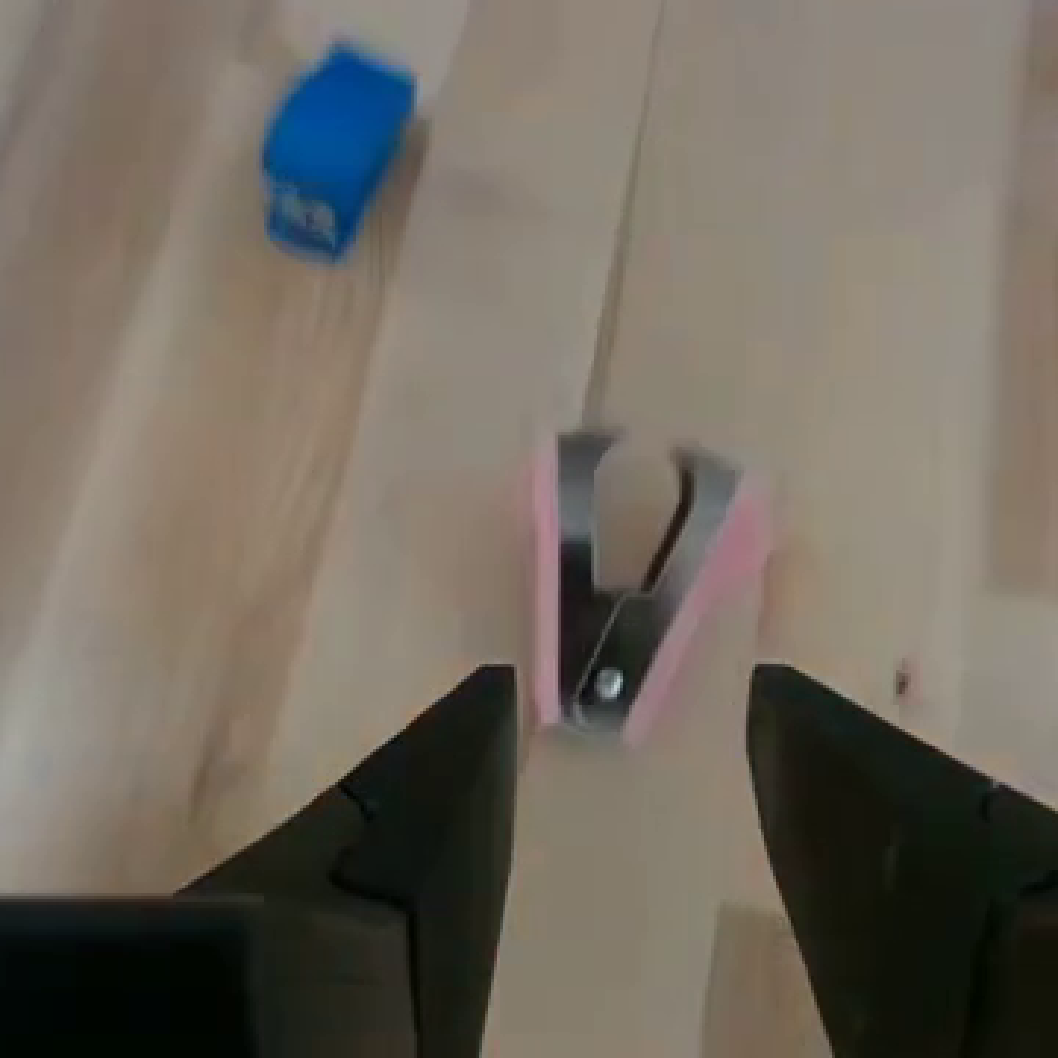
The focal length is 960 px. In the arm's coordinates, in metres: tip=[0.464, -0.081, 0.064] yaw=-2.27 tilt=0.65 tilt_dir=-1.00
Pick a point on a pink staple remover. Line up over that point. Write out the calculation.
Pink staple remover: at (609, 630)
Where the gripper would land: (525, 742)
Error right in the picture ≈ 0.012 m
Error up in the picture ≈ 0.020 m
Picture right, in the arm's axes = (cos(yaw), sin(yaw)) = (cos(-2.27), sin(-2.27)) = (-0.644, -0.765)
Picture up, in the arm's axes = (-sin(yaw), cos(yaw)) = (0.765, -0.644)
Move = error right × picture right + error up × picture up = 0.012 × (-0.644, -0.765) + 0.020 × (0.765, -0.644) = (0.008, -0.022) m
Target = tip + move = (0.464, -0.081) + (0.008, -0.022) = (0.472, -0.103) m
Distance to move = √(0.008² + (-0.022)²) = 0.023 m
Already lined up (within 0.02 m)? 0.023 ≥ 0.02, so no
